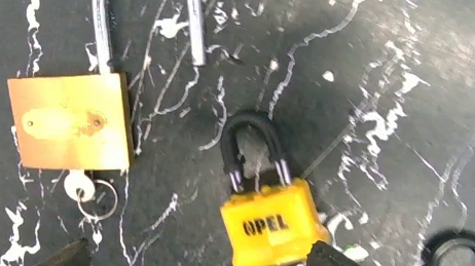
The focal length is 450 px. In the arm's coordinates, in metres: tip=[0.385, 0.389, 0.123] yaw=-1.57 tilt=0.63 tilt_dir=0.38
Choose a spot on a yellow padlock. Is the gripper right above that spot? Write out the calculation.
Yellow padlock: at (272, 224)
Where the gripper would land: (232, 173)
Gap right in the image ≈ 0.024 m
Gap up in the image ≈ -0.018 m
Image right, in the arm's axes = (cos(yaw), sin(yaw)) = (cos(-1.57), sin(-1.57)) = (0.001, -1.000)
Image up, in the arm's axes = (-sin(yaw), cos(yaw)) = (1.000, 0.001)
Move = gap right * image right + gap up * image up = 0.024 * (0.001, -1.000) + (-0.018) * (1.000, 0.001) = (-0.018, -0.024) m
Target = tip + move = (0.385, 0.389) + (-0.018, -0.024) = (0.367, 0.365) m
Distance to move = sqrt((-0.018)^2 + (-0.024)^2) = 0.030 m
Lined up (within 0.02 m)? 0.030 >= 0.02, so no
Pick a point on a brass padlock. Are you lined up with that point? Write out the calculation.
Brass padlock: at (68, 121)
Where the gripper would land: (232, 173)
Gap right in the image ≈ -0.086 m
Gap up in the image ≈ 0.027 m
Image right, in the arm's axes = (cos(yaw), sin(yaw)) = (cos(-1.57), sin(-1.57)) = (0.001, -1.000)
Image up, in the arm's axes = (-sin(yaw), cos(yaw)) = (1.000, 0.001)
Move = gap right * image right + gap up * image up = -0.086 * (0.001, -1.000) + 0.027 * (1.000, 0.001) = (0.027, 0.086) m
Target = tip + move = (0.385, 0.389) + (0.027, 0.086) = (0.412, 0.475) m
Distance to move = sqrt(0.027^2 + 0.086^2) = 0.090 m
Lined up (within 0.02 m)? 0.090 >= 0.02, so no
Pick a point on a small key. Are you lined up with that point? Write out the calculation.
Small key: at (86, 190)
Where the gripper would land: (232, 173)
Gap right in the image ≈ -0.083 m
Gap up in the image ≈ -0.014 m
Image right, in the arm's axes = (cos(yaw), sin(yaw)) = (cos(-1.57), sin(-1.57)) = (0.001, -1.000)
Image up, in the arm's axes = (-sin(yaw), cos(yaw)) = (1.000, 0.001)
Move = gap right * image right + gap up * image up = -0.083 * (0.001, -1.000) + (-0.014) * (1.000, 0.001) = (-0.014, 0.083) m
Target = tip + move = (0.385, 0.389) + (-0.014, 0.083) = (0.371, 0.472) m
Distance to move = sqrt((-0.014)^2 + 0.083^2) = 0.084 m
Lined up (within 0.02 m)? 0.084 >= 0.02, so no
